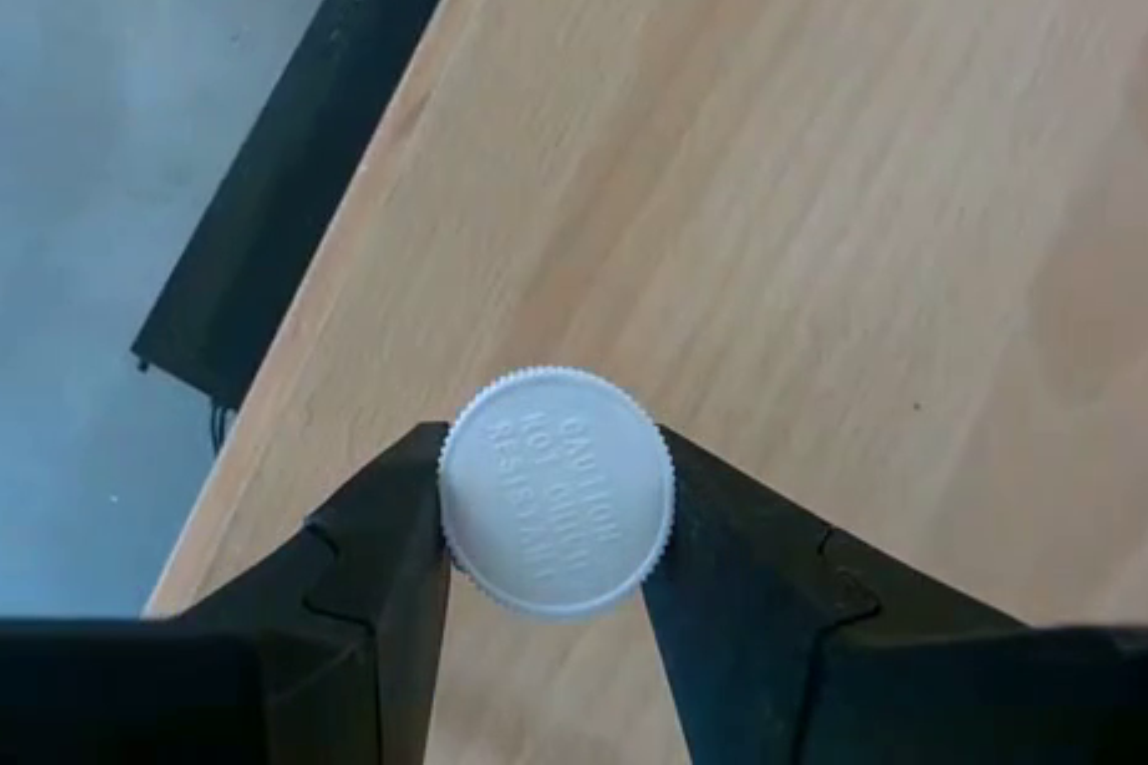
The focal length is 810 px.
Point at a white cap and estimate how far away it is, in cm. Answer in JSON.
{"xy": [556, 477], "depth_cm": 8.7}
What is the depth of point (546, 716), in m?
0.142
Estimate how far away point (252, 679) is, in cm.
3.4
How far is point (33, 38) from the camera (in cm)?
100.4
